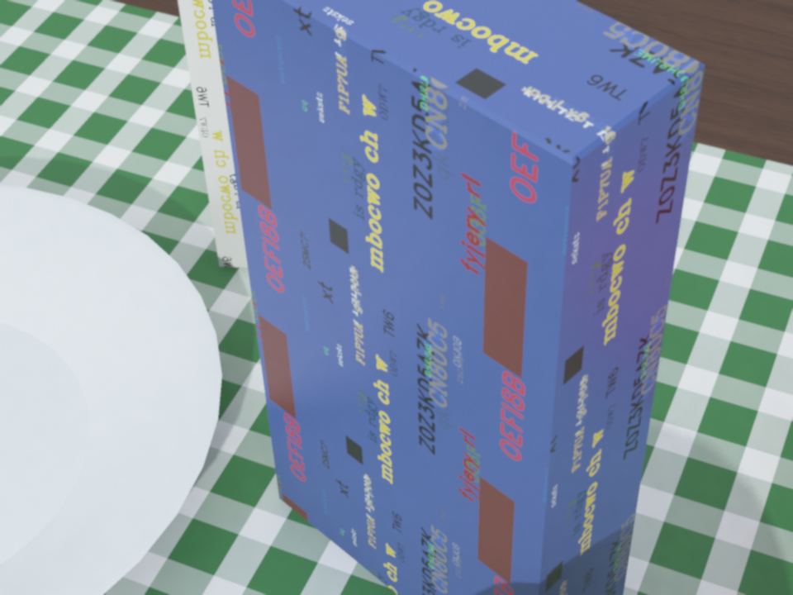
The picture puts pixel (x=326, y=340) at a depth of 13 inches.
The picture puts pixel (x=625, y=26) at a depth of 10 inches.
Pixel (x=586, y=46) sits 10 inches from the camera.
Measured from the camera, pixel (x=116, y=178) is 20 inches away.
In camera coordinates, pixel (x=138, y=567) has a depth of 16 inches.
